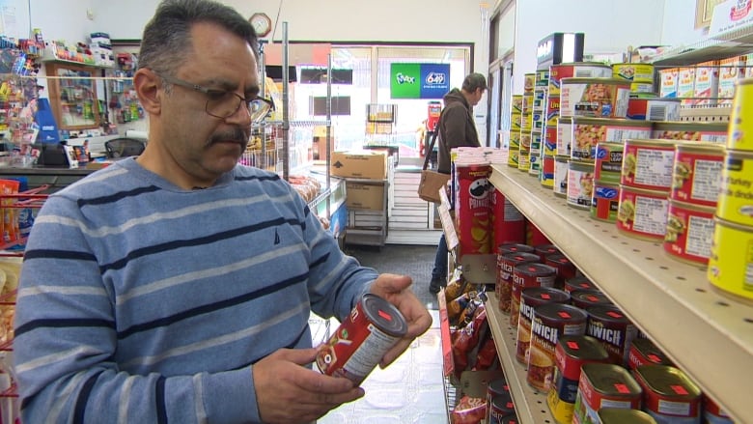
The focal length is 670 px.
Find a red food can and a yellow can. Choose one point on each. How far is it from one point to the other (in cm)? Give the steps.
Red food can: pixel (362, 339), depth: about 75.3 cm
Yellow can: pixel (732, 260), depth: about 51.7 cm
Gap in the image plane: about 31.1 cm
Depth gap = 75.3 - 51.7 = 23.6 cm
Straight-line distance = sqrt(gap in the image plane^2 + depth gap^2) = sqrt(31.1^2 + 23.6^2) = 39.0 cm
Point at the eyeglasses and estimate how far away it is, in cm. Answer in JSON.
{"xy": [225, 100], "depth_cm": 85.6}
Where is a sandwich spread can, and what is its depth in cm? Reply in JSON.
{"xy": [548, 338], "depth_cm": 91.3}
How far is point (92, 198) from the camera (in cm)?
80.3
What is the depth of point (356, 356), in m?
0.760
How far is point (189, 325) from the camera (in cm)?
82.5
